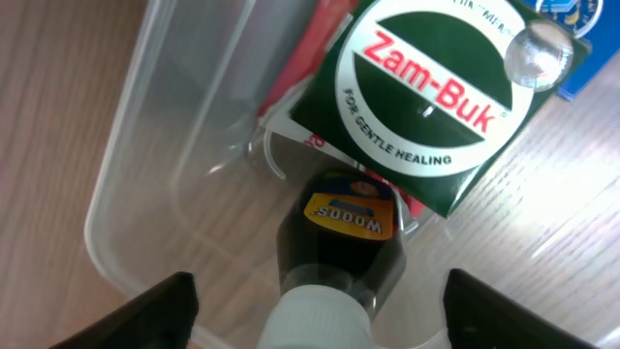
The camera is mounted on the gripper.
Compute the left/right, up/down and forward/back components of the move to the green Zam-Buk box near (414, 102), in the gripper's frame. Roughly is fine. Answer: The fingertips will meet the green Zam-Buk box near (414, 102) after a gripper-frame move of 30 mm right, 51 mm up and 21 mm forward.
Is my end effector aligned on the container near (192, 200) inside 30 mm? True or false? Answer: False
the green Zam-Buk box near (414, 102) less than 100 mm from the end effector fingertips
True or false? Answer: True
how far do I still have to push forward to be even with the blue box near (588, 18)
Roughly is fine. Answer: The forward distance from the fingertips along the tool axis to the blue box near (588, 18) is 50 mm.
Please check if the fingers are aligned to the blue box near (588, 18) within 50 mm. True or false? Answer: False
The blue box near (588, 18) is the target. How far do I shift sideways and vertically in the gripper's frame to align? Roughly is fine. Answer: The alignment correction needed for the blue box near (588, 18) in gripper coordinates is 96 mm right and 73 mm up.
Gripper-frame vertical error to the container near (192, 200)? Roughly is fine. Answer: The up/down offset of the container near (192, 200) from the tool axis, in the gripper's frame, is 33 mm down.
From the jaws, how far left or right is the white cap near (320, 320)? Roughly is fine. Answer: Seen from the wrist camera, the white cap near (320, 320) is offset from the fingertips by 3 mm right.
